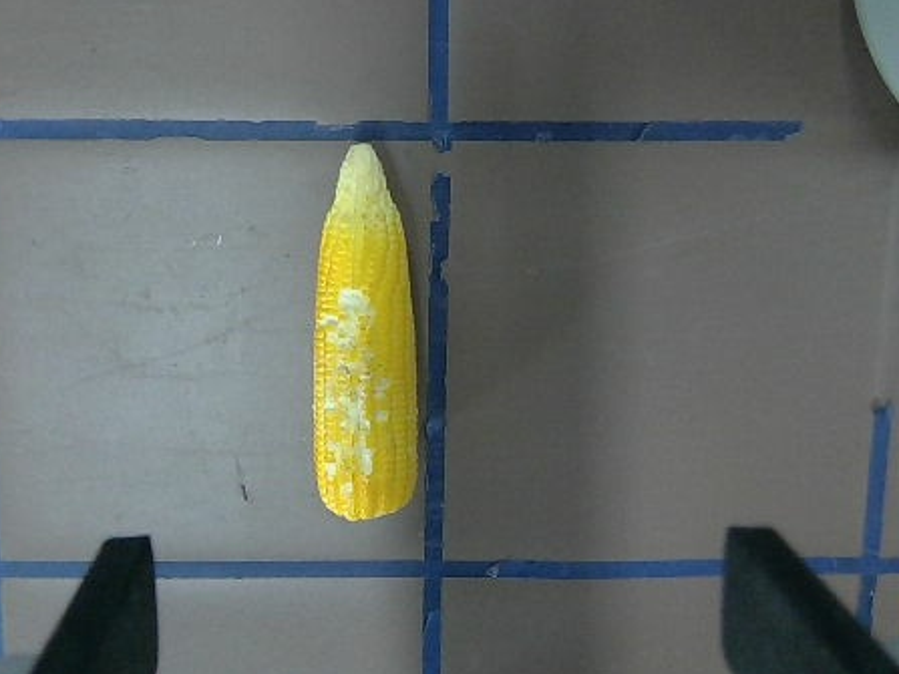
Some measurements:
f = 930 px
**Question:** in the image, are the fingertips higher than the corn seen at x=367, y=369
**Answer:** No

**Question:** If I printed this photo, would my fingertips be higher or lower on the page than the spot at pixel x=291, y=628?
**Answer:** Higher

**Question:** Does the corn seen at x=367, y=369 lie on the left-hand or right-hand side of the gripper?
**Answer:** Left

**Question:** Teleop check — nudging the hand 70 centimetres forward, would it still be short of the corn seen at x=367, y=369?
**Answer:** No

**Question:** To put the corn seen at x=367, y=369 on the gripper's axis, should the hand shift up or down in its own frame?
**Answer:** Down

